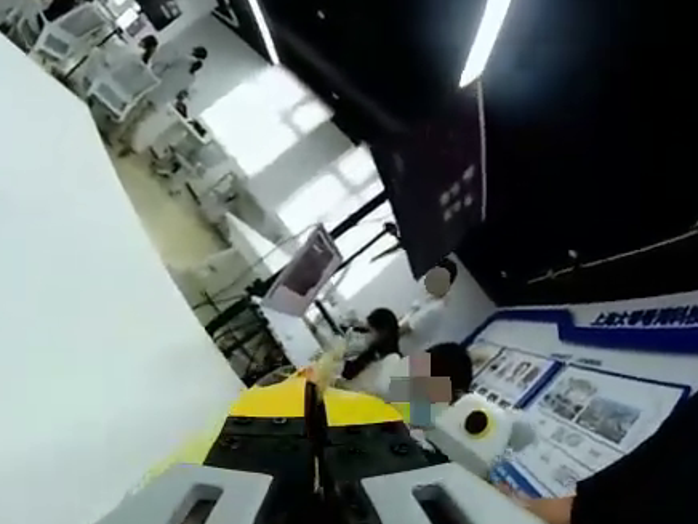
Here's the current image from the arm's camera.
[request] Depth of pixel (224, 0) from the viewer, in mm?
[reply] About 4515 mm from the camera.
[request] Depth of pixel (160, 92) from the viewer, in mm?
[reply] About 2718 mm from the camera.
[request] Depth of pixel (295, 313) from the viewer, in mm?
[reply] About 1002 mm from the camera.
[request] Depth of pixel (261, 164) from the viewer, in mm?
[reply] About 4829 mm from the camera.
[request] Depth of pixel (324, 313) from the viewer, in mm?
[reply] About 1691 mm from the camera.
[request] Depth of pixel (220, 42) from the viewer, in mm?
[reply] About 4938 mm from the camera.
